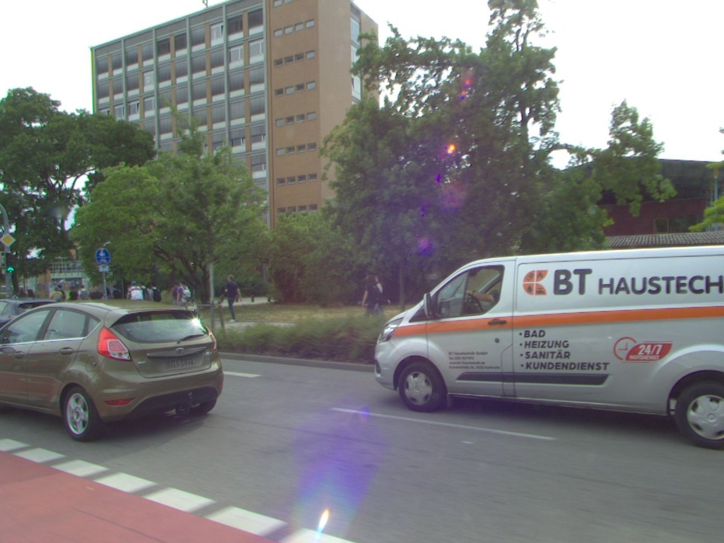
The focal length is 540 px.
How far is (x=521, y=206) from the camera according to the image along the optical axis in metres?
18.2

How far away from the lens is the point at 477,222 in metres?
18.9

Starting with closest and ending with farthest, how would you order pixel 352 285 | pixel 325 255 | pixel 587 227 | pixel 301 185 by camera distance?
pixel 587 227, pixel 325 255, pixel 352 285, pixel 301 185

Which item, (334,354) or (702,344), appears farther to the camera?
(334,354)

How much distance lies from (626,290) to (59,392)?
618 cm

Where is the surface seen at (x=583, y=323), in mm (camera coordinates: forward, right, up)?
(5727, 2430, -553)

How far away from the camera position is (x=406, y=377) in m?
7.12

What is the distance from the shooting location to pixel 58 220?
51288mm

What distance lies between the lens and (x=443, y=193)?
19.2 metres

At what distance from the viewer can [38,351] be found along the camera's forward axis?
6.19m

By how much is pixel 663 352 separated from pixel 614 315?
0.58m

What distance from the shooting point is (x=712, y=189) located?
43042mm

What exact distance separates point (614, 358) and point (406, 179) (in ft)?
40.8

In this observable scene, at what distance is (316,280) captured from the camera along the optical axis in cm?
3241

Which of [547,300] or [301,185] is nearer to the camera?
[547,300]

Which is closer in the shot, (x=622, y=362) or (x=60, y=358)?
(x=622, y=362)

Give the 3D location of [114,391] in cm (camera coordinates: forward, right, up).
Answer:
(543, -244, -115)

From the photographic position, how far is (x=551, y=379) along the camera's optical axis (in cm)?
586

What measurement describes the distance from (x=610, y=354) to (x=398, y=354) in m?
2.66

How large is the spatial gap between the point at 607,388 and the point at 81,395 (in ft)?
18.2

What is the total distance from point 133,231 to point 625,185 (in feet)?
66.1

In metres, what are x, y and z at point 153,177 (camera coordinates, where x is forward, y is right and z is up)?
(25.18, -9.44, 4.09)

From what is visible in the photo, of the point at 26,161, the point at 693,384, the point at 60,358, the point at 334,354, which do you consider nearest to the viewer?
the point at 693,384
